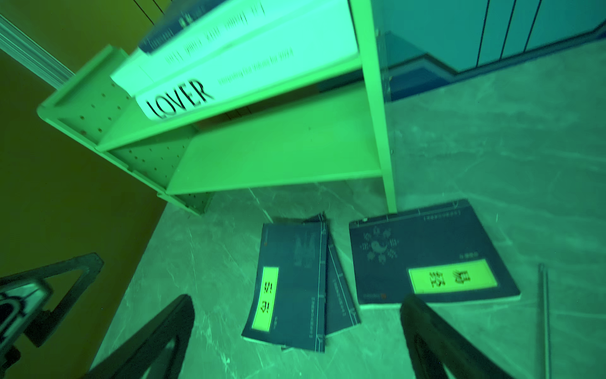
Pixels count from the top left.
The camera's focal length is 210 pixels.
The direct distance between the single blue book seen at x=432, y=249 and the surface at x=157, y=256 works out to 66.2cm.
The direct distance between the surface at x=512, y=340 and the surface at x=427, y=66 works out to 45.2cm.
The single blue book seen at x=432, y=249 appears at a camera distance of 30.7cm.
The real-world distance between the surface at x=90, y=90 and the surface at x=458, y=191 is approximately 67.7cm.
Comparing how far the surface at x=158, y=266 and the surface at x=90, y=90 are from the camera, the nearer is the surface at x=90, y=90.
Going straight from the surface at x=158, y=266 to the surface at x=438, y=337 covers 67.2cm.
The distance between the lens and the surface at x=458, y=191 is 34.4cm.
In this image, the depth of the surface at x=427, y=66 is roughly 45.0cm.
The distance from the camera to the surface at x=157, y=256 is 59.8cm.
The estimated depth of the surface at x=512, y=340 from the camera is 24.0cm.
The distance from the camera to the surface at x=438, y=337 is 7.0cm.
